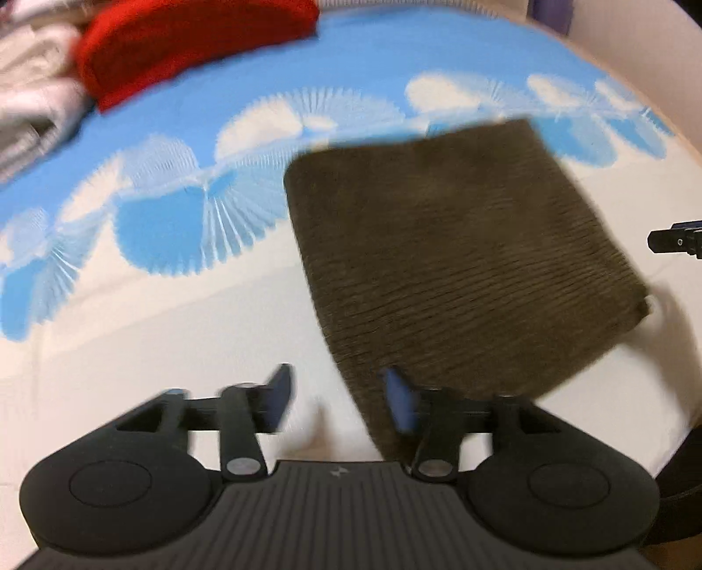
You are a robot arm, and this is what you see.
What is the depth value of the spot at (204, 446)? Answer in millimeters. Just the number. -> 211
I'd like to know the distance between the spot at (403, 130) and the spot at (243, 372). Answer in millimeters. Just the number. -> 357
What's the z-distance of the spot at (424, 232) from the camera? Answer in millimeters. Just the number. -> 235
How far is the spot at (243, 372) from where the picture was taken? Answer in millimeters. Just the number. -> 246
